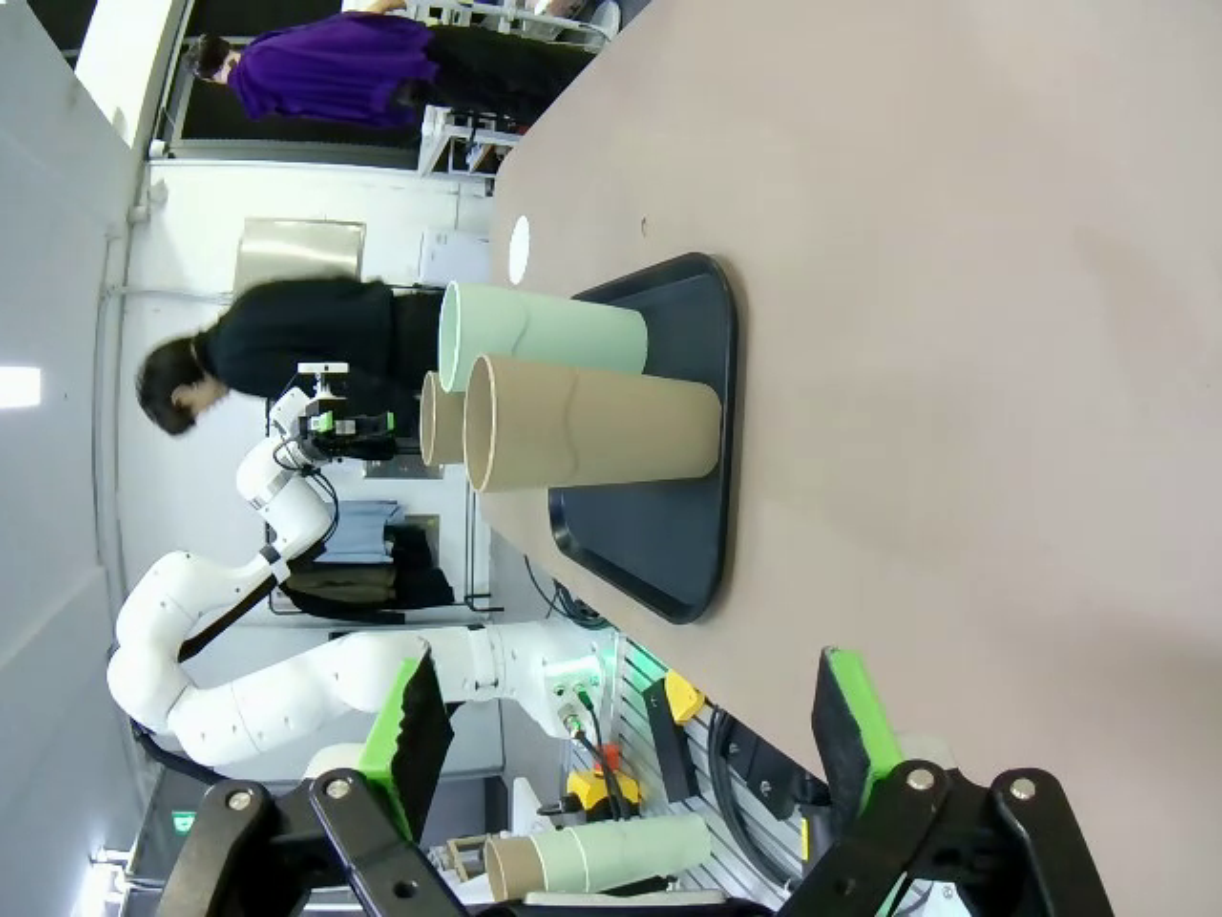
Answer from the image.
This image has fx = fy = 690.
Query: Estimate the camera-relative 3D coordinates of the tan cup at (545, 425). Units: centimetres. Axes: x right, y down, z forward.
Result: (-4.1, -3.3, 39.1)
